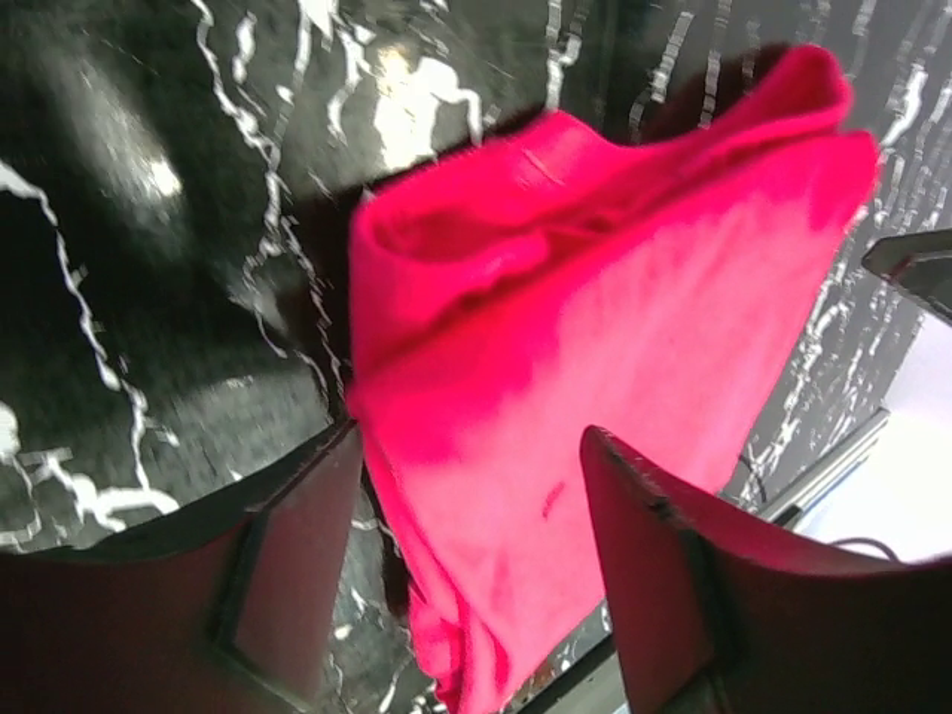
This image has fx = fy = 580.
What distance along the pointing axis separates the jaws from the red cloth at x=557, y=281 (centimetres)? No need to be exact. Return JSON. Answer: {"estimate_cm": 4}
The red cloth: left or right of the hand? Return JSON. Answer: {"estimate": "right"}
